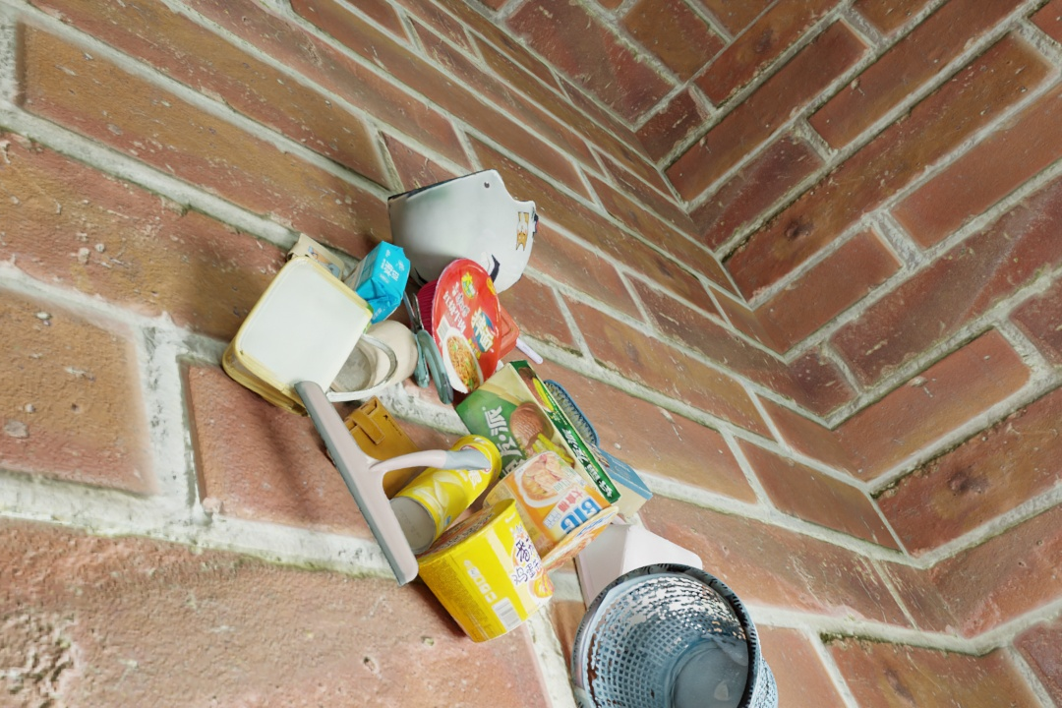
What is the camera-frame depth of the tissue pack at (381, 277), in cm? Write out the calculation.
Edge pixels: (402, 248), (357, 294)
True size parallel to the image plane ≈ 8.9 cm
Size in pixels = √((402 - 357)² + (294 - 248)²) = 64 px
Focal length ≈ 900 px
Distance from the camera = focal length × true size / size in pixels = 900 × 8.9 / 64 = 125.2 cm
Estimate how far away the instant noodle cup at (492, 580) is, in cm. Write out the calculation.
Edge pixels: (439, 601), (533, 544)
True size parallel to the image plane ≈ 12.2 cm
Size in pixels = √((533 - 439)² + (601 - 544)²) = 110 px
Distance from the camera = focal length × true size / size in pixels = 900 × 12.2 / 110 = 99.8 cm
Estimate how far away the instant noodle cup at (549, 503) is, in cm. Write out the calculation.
Edge pixels: (509, 472), (585, 546)
True size parallel to the image plane ≈ 13.5 cm
Size in pixels = √((585 - 509)² + (546 - 472)²) = 106 px
Distance from the camera = focal length × true size / size in pixels = 900 × 13.5 / 106 = 114.6 cm
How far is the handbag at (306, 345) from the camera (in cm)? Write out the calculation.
Edge pixels: (336, 277), (259, 395)
True size parallel to the image plane ≈ 16.1 cm
Size in pixels = √((336 - 259)² + (395 - 277)²) = 141 px
Distance from the camera = focal length × true size / size in pixels = 900 × 16.1 / 141 = 102.8 cm
